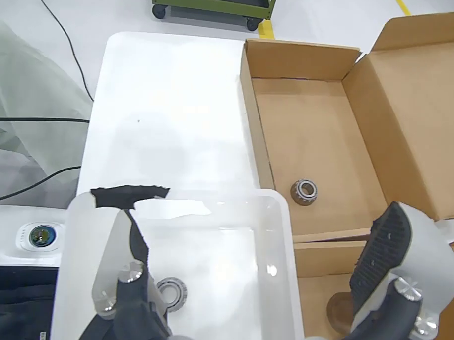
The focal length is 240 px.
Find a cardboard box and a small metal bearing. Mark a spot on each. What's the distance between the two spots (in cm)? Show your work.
Cardboard box: at (452, 120), depth ≈ 34.1 cm
Small metal bearing: at (304, 189), depth ≈ 34.9 cm
Difference in the image plane ≈ 25.0 cm
Depth difference = 34.9 - 34.1 = 0.8 cm
Straight-line distance = √(difference in the image plane² + depth difference²) = √(25.0² + 0.8²) = 25.0 cm
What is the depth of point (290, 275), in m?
0.211
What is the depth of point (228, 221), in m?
0.304
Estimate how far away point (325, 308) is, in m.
0.297
